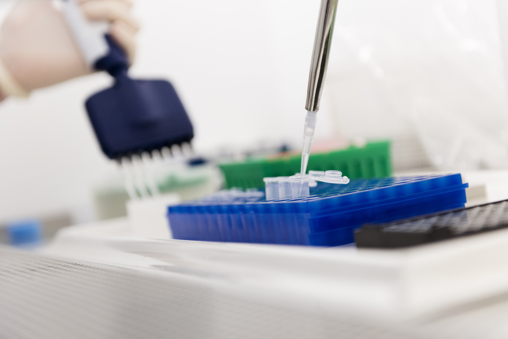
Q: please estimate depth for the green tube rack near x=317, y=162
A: 19.3 inches
